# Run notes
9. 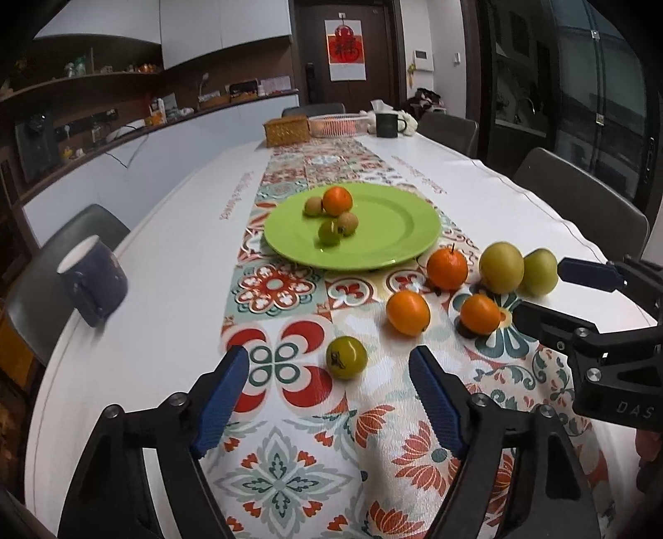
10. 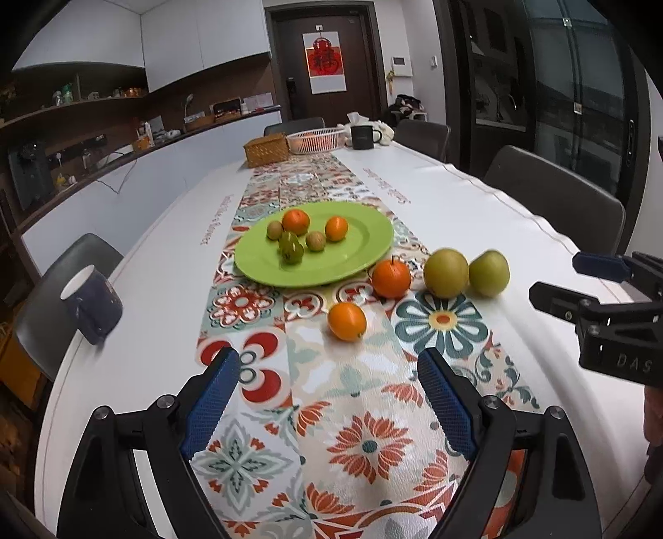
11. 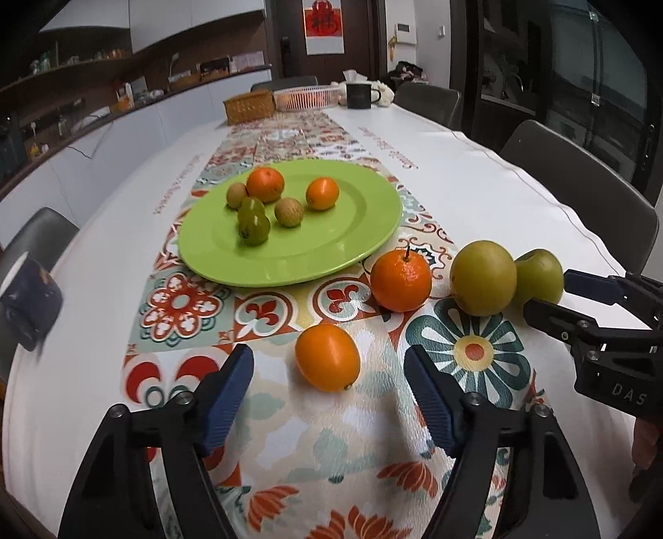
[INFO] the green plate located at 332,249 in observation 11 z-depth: 19 cm.
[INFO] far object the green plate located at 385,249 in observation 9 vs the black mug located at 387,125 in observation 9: The black mug.
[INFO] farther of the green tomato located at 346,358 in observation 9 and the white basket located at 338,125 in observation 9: The white basket.
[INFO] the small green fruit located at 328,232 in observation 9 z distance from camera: 27 cm.
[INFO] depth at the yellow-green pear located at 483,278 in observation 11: 13 cm.
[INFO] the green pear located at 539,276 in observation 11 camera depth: 13 cm.
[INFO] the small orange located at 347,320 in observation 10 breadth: 3 cm.
